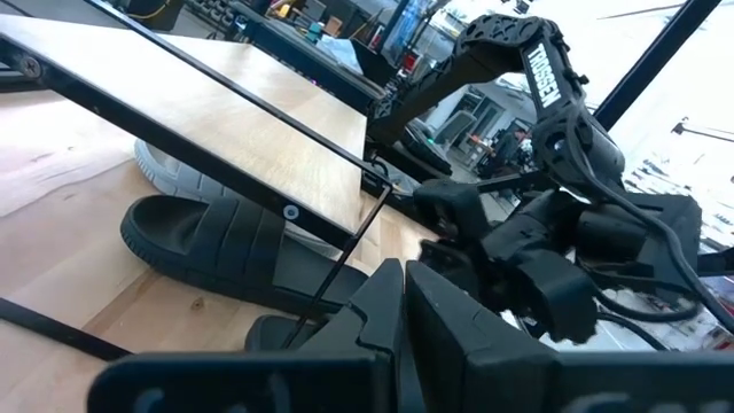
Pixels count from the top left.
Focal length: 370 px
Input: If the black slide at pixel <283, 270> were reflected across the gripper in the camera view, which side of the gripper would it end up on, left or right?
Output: right
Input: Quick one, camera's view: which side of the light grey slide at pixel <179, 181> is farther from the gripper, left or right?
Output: left
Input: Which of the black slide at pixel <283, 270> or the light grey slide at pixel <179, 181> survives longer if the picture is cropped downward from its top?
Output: the black slide
